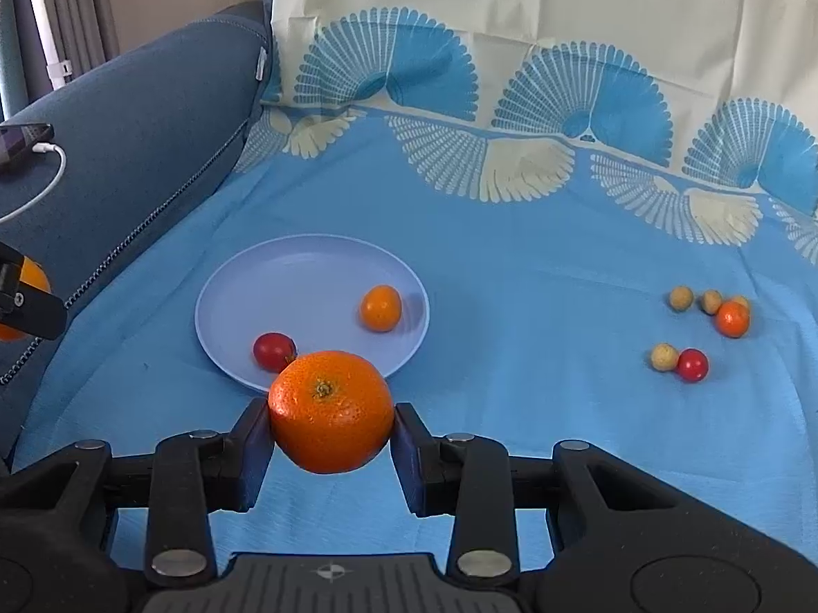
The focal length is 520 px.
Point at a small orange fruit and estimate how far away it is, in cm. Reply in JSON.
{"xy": [329, 403], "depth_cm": 12.4}
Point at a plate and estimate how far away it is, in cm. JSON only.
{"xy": [302, 288], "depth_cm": 46.4}
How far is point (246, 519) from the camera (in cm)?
31.0
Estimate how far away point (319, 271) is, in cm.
48.0
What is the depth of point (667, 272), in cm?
47.5
